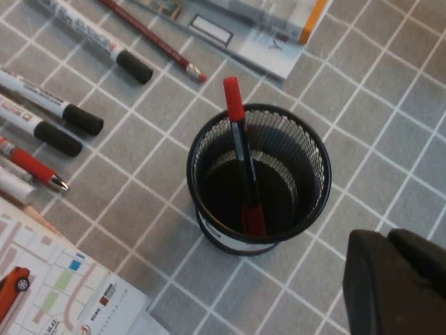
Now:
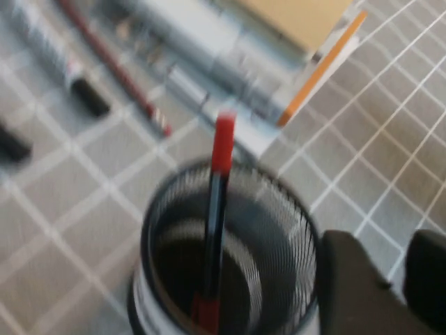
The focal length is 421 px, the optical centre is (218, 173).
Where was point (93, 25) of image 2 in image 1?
out of view
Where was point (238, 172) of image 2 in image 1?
[254, 114]
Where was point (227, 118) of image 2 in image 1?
[231, 80]
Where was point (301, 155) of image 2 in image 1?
[327, 66]
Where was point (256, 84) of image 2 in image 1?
[271, 12]
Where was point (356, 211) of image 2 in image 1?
[385, 105]
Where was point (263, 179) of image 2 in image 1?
[275, 116]
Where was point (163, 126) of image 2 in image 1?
[197, 76]
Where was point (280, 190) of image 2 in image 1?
[289, 119]
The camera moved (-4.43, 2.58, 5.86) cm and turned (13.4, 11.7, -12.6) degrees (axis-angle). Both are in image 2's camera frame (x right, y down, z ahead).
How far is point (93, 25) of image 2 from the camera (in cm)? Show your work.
Same point in image 1: out of view, so can't triangulate
Depth by eye ≈ 35.4 cm
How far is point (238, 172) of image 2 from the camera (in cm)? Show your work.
Same point in image 1: (254, 114)
Lens distortion: small
Without the rotation = (254, 114) rotated by (-13.4, -11.7, 12.6) degrees = (169, 212)
Parallax in x = 169 - 238 = -69 px
Pixels from centre = 169 - 218 = -49 px
Depth = (focal length * move right - pixels from centre * move ahead) / parallax = (421 * (-4.43) - (-49) * 5.86) / (-69) = (-1865.03 - (-287.14)) / (-69) = -1577.89 / (-69) = 22.9 cm
